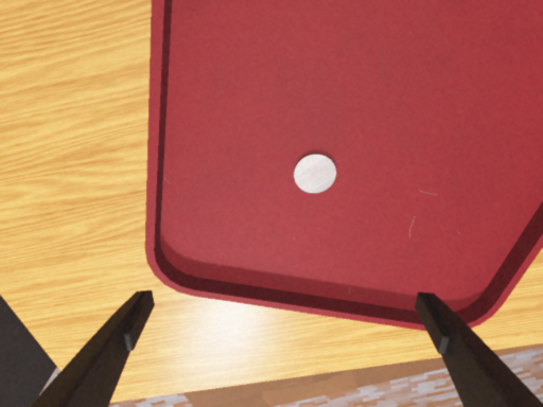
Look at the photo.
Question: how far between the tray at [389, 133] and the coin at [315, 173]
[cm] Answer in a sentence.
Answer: The tray at [389, 133] and the coin at [315, 173] sit about 4.8 cm from each other.

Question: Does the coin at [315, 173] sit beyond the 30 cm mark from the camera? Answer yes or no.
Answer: No.

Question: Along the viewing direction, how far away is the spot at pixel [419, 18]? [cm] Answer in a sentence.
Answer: The estimated depth of the spot at pixel [419, 18] from the camera is 16.9 cm.

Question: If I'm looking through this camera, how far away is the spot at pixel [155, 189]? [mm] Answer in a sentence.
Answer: The camera is separated from the spot at pixel [155, 189] by 199 mm.

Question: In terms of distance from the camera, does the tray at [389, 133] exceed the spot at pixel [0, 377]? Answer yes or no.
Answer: No.

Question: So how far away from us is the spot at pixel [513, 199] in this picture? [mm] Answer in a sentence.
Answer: The camera sees the spot at pixel [513, 199] at a depth of 216 mm.

